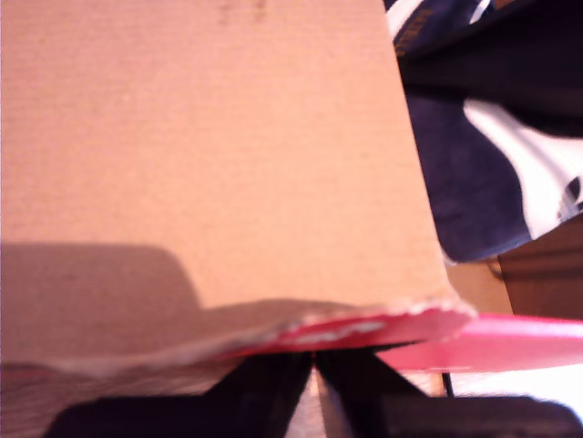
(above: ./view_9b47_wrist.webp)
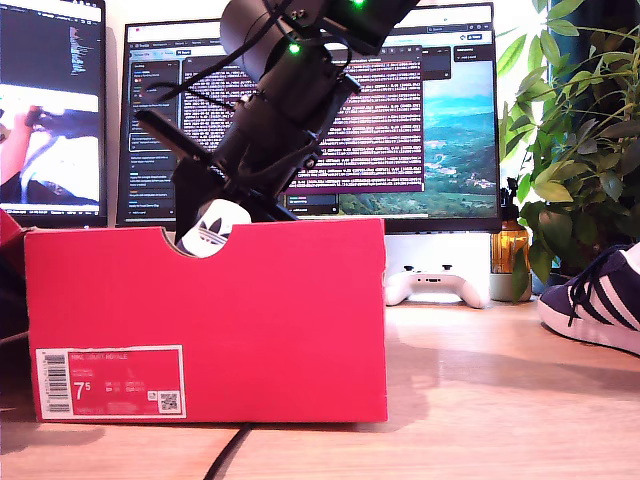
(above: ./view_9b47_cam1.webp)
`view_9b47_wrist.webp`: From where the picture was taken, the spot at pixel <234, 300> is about 8.5 cm away.
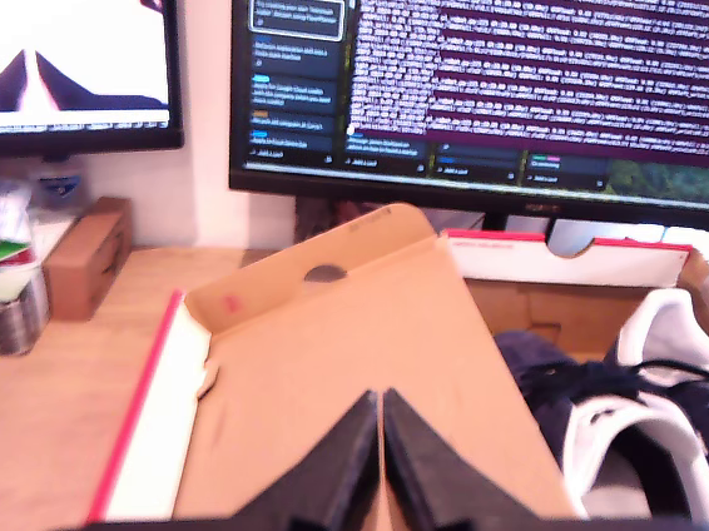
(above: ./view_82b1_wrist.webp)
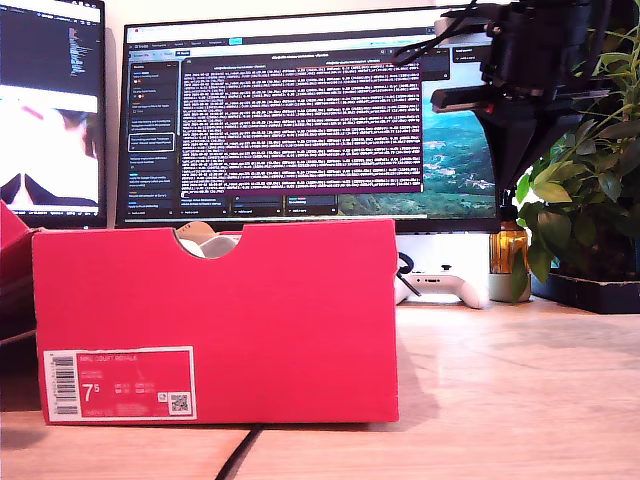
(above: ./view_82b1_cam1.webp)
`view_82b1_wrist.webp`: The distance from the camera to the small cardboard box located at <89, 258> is 46.9 cm.
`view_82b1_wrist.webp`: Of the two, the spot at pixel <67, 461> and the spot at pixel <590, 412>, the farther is the spot at pixel <67, 461>.
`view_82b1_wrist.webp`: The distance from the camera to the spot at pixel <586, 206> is 51.0 cm.
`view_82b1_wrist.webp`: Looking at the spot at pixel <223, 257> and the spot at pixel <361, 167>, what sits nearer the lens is the spot at pixel <361, 167>.
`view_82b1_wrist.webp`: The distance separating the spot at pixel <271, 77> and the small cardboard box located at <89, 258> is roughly 20.8 cm.
